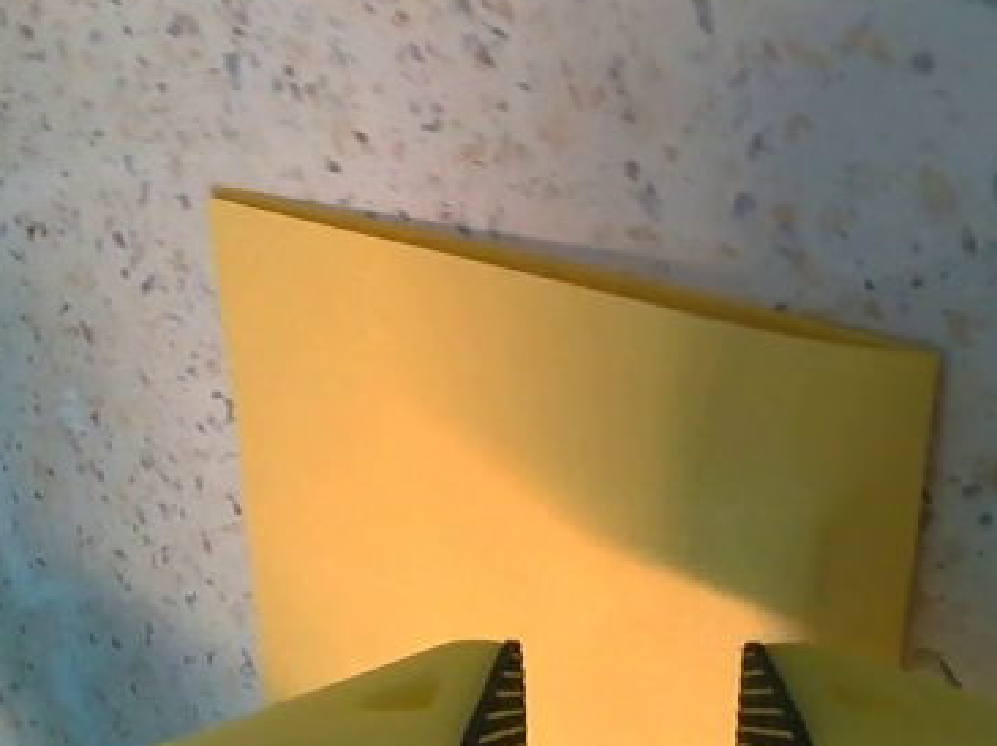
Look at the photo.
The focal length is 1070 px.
<question>How far would the fingers have to move in a straight line to touch the paper at (562, 453)? Reply in plain English.</question>
<answer>2.7 cm from the fingertips.</answer>
